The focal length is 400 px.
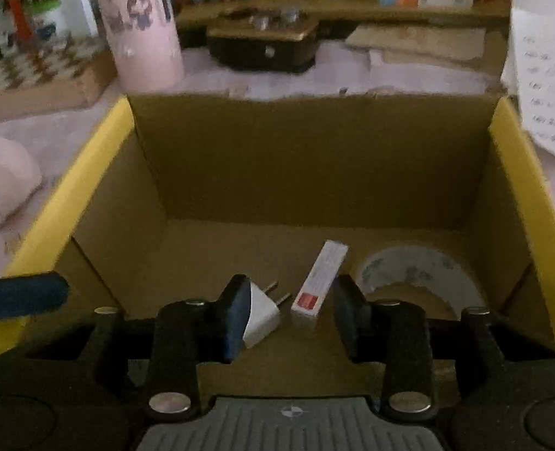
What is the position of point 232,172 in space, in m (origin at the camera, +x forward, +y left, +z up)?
(0.274, 0.030, 0.036)

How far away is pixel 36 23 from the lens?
0.57 m

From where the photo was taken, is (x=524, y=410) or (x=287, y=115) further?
(x=287, y=115)

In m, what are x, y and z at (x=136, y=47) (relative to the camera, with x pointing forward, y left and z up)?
(0.419, 0.165, 0.202)

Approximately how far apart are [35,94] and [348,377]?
0.50 metres

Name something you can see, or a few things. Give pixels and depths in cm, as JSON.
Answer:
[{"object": "white plug adapter", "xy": [263, 316], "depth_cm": 23.5}, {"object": "pink cylinder", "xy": [137, 21], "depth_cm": 39.7}, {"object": "chessboard", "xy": [31, 78], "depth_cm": 46.4}, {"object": "pale round plate", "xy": [418, 275], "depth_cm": 25.0}, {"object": "open cardboard box", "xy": [216, 174], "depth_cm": 27.8}]

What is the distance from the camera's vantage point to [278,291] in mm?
276

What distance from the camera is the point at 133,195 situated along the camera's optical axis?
10.35 inches

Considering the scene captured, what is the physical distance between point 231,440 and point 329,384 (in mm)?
194

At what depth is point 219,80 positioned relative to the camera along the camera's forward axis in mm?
475

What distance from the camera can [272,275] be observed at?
28.5 cm

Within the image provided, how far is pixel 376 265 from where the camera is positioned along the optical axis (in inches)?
9.33

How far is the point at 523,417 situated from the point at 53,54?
0.66 metres

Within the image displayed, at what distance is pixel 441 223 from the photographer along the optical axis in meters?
0.28

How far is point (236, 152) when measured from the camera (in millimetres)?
259

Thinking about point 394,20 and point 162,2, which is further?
point 394,20

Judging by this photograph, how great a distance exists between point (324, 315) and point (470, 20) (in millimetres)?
499
